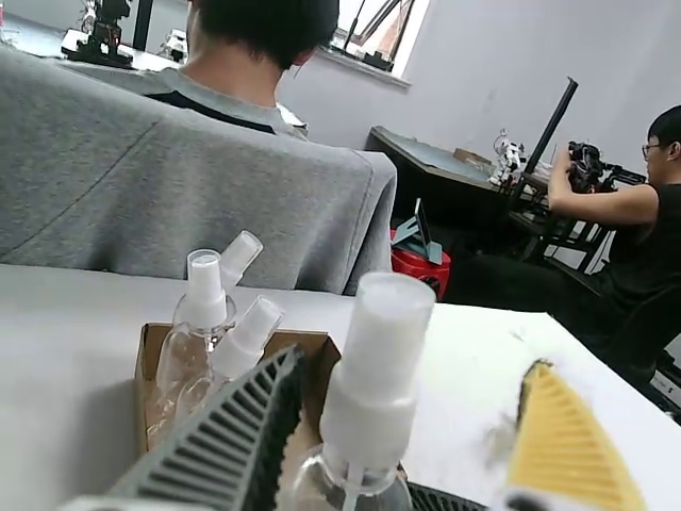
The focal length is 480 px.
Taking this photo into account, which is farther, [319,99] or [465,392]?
[319,99]

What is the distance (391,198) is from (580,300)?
4.579 feet

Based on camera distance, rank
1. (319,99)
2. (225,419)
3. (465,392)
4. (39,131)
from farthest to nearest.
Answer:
1. (319,99)
2. (465,392)
3. (39,131)
4. (225,419)

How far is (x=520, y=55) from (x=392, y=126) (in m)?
0.788

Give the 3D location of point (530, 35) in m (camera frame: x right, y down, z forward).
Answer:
(0.988, -1.154, 2.524)

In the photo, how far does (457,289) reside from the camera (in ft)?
6.571

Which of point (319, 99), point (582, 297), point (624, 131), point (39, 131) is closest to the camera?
point (39, 131)

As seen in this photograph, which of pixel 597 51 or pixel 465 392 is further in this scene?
pixel 597 51

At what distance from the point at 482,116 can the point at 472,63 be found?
29.7cm

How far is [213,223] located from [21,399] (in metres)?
0.235

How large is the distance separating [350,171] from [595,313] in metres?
1.453

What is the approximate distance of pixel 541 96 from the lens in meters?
2.712

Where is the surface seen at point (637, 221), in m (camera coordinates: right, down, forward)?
(0.991, -0.115, 1.613)

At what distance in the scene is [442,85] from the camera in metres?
2.501

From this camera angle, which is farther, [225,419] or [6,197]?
[6,197]

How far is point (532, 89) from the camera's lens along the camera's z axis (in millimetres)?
2678

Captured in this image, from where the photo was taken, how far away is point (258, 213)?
0.514 metres

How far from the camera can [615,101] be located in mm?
2867

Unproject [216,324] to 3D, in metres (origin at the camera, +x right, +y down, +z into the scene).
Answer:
(-0.073, 0.039, 0.280)

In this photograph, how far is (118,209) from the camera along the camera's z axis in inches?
18.20

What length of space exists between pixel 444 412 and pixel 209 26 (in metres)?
0.481

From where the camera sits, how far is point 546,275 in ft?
5.995

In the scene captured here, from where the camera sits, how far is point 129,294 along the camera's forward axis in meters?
0.472
